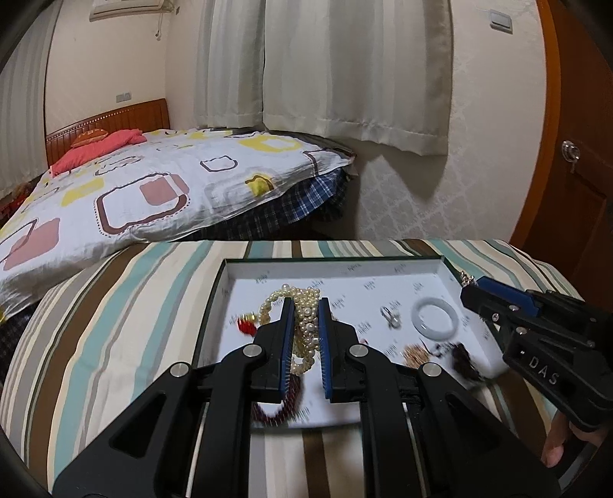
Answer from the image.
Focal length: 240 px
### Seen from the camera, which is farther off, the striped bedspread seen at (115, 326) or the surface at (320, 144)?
the surface at (320, 144)

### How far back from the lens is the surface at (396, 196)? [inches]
around 35.0in

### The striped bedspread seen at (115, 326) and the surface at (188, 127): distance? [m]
around 2.144m

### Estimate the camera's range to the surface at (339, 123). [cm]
around 78.5cm

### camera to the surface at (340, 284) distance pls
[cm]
around 31.9cm

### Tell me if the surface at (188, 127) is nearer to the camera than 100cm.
no

